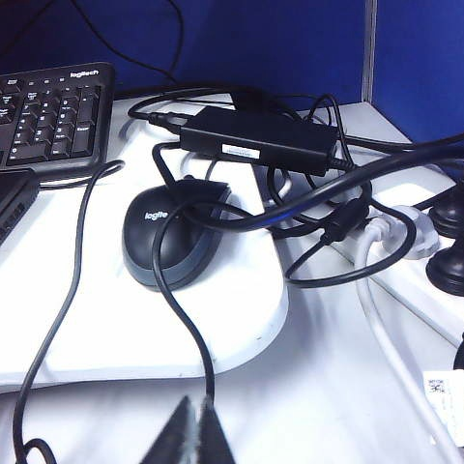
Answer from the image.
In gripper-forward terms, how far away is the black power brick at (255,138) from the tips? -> 29.1 centimeters
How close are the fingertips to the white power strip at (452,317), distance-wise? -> 20.7 centimeters
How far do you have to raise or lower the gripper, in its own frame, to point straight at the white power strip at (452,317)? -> 9.3 centimeters down
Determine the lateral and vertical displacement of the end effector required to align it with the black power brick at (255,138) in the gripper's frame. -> 1.9 centimeters right; 4.5 centimeters down
